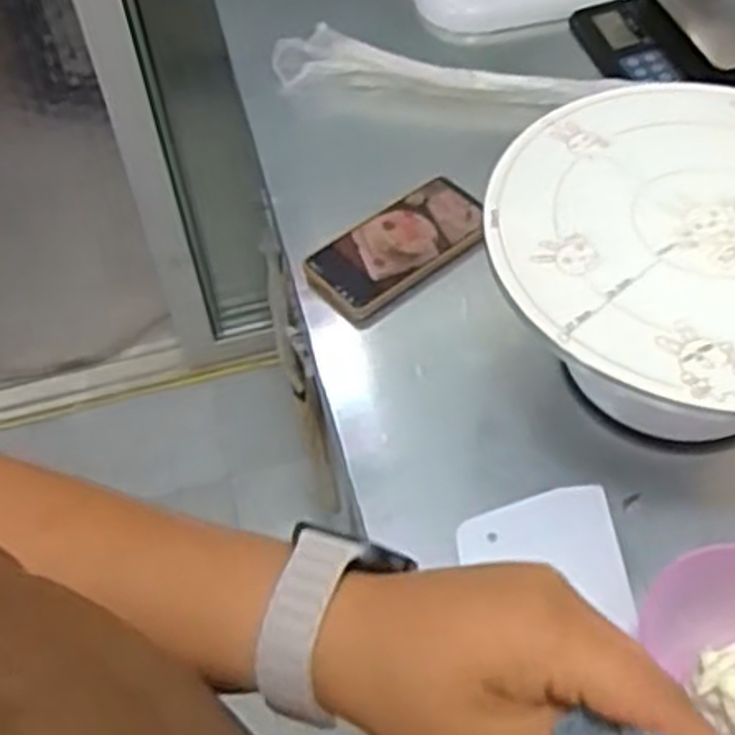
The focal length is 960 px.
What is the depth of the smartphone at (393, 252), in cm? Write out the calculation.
Edge pixels: (324, 301), (470, 194)
Actual size across the line of sight: about 15.3 cm
Size in the image = sqrt((470 - 324)^2 + (301 - 194)^2) = 181 px
Distance from the camera = focal length * actual size / size in the image = 960 * 15.3 / 181 = 81.1 cm
